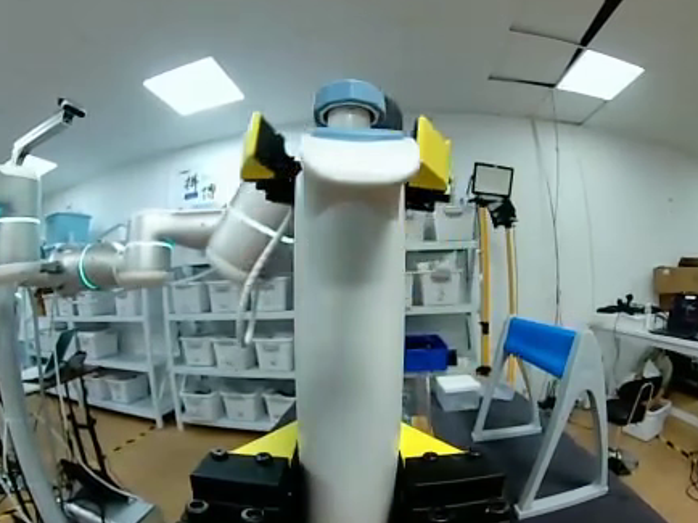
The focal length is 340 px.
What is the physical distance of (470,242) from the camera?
213.3 centimetres

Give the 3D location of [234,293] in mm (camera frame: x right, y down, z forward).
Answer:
(-835, 221, 2363)

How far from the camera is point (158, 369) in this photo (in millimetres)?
2636

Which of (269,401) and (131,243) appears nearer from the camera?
(131,243)

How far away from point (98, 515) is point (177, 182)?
9.855 ft

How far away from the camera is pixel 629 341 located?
2.326 m

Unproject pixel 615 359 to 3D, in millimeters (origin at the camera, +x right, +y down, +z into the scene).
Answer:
(2462, 818, 2318)

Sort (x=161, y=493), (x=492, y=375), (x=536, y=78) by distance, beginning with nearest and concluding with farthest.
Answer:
(x=492, y=375)
(x=161, y=493)
(x=536, y=78)

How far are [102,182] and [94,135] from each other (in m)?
0.972

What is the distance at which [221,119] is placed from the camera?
2708mm

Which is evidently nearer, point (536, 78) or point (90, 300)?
point (536, 78)

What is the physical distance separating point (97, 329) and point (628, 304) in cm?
491.4

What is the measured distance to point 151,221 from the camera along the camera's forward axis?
722 millimetres

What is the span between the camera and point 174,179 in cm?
304.7

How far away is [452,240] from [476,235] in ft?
0.629

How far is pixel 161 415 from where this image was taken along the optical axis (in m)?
2.340

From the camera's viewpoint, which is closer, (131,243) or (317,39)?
(131,243)

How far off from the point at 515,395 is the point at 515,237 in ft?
6.827

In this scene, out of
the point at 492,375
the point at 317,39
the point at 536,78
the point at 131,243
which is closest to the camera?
the point at 492,375

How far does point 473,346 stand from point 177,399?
2.424m

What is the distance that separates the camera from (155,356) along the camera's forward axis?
264.3cm

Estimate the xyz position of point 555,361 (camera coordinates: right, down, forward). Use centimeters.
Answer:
(29.6, 13.4, 40.4)

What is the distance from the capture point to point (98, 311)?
8.522ft
